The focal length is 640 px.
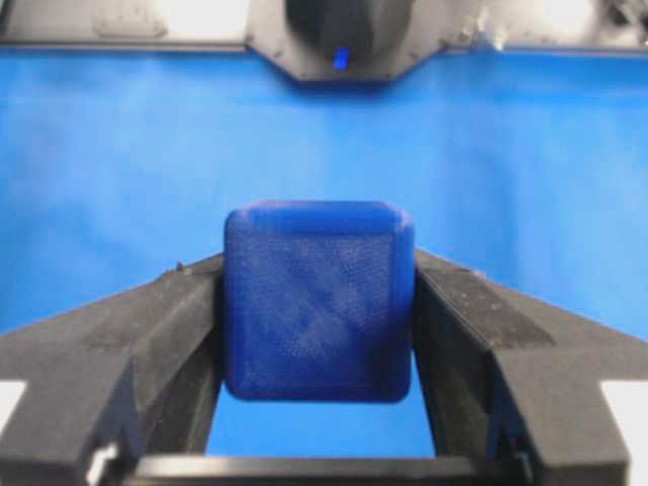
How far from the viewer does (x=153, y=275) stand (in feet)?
1.61

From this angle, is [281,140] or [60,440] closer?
[60,440]

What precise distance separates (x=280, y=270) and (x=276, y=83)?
0.50m

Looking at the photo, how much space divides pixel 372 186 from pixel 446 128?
0.318 feet

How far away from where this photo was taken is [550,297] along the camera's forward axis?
1.562 feet

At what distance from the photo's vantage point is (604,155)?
0.56 metres

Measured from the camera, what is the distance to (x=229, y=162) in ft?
1.83

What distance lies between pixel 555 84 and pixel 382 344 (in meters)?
0.54

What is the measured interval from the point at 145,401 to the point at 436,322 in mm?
57

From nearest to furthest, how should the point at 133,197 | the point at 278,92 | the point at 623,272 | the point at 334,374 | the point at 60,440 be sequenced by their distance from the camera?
the point at 60,440, the point at 334,374, the point at 623,272, the point at 133,197, the point at 278,92

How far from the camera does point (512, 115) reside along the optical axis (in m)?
0.59

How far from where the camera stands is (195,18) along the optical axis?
26.74 inches

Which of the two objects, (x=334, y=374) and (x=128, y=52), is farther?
(x=128, y=52)

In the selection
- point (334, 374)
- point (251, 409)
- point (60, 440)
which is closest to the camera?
point (60, 440)

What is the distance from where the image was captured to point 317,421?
1.388ft

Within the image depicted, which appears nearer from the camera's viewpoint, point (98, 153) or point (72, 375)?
point (72, 375)

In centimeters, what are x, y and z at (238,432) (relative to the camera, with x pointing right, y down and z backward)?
(-4.9, 12.6, -41.8)

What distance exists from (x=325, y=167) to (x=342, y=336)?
429 millimetres

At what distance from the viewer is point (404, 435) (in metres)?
0.42

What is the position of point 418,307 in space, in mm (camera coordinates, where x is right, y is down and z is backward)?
(23, 15, -139)

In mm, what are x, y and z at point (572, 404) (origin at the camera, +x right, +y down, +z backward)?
(34, 22, -85)

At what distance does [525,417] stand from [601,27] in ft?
2.25

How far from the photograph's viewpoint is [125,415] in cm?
9.0
